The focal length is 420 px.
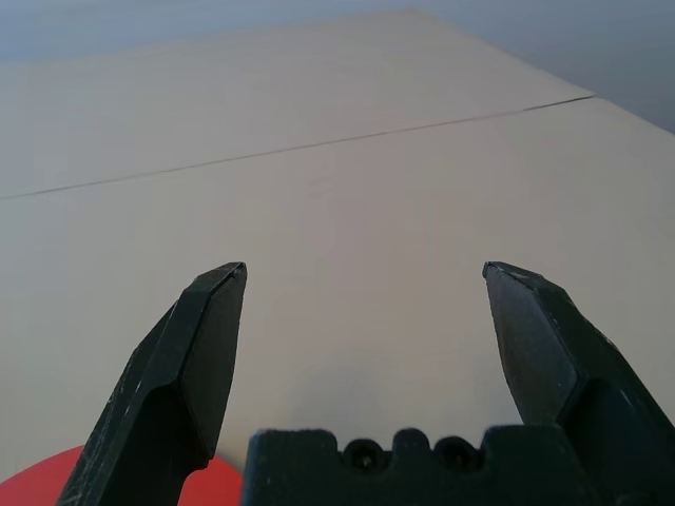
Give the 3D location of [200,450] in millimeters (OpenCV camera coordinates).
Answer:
(-27, 41, 86)

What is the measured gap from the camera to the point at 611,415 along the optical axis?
7.2 cm

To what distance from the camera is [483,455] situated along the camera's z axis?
2.30 inches

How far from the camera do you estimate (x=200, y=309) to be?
0.298ft

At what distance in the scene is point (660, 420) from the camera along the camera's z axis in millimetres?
66

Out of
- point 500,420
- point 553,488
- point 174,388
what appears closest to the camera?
point 553,488

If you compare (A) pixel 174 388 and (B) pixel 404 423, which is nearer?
(A) pixel 174 388

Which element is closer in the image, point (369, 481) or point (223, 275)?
point (369, 481)

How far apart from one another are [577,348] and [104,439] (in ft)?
0.280

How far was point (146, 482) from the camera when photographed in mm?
68

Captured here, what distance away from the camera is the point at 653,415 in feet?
0.218

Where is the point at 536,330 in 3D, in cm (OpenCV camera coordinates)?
(4.6, 1.8, 9.2)

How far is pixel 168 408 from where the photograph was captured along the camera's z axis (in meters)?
0.076

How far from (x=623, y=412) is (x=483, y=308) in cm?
12.9

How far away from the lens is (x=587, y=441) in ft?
0.251

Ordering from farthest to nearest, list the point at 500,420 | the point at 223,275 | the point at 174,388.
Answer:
1. the point at 500,420
2. the point at 223,275
3. the point at 174,388

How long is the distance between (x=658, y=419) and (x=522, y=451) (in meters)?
0.027

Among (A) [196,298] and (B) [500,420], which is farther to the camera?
(B) [500,420]

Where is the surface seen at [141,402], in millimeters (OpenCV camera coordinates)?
(-32, 25, 70)

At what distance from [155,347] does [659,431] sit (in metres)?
0.088

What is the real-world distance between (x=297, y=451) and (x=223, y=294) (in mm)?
51

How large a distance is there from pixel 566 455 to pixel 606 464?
0.024 m

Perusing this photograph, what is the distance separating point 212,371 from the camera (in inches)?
3.66
